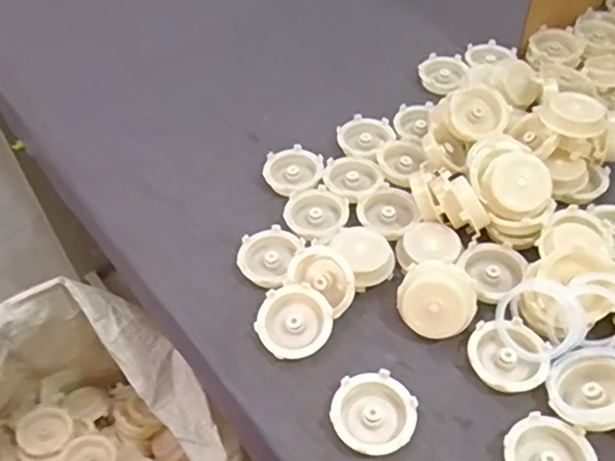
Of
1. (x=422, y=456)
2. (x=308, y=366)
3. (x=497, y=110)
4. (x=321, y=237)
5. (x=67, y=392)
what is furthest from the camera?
(x=67, y=392)

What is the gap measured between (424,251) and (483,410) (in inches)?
5.49

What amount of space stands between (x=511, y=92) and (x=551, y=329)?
28.1cm

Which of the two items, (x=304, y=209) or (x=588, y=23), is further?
(x=588, y=23)

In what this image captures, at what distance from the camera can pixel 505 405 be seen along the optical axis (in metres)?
0.434

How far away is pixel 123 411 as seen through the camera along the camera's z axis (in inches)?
28.56

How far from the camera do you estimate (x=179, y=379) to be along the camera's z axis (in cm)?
62.9

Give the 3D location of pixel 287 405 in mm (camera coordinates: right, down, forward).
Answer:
(-15, 130, 440)

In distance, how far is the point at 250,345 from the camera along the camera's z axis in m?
0.475

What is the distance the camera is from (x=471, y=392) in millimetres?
443

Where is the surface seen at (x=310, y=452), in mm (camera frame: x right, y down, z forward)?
(2, 155, 417)

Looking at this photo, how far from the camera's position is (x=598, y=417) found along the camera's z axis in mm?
401

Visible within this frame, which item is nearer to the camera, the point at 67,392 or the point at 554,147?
the point at 554,147

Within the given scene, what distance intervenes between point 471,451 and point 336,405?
9.8 centimetres

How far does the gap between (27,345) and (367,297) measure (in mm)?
370

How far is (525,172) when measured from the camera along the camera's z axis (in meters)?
0.510

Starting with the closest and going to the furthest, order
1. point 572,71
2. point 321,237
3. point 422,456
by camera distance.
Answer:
point 422,456 < point 321,237 < point 572,71

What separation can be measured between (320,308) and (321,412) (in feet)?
0.261

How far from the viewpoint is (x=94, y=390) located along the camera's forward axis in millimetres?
753

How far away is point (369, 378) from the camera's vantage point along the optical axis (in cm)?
43.8

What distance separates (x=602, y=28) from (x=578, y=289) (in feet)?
1.320

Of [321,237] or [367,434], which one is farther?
[321,237]

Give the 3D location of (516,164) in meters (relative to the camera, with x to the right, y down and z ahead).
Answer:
(0.181, -0.057, 0.514)
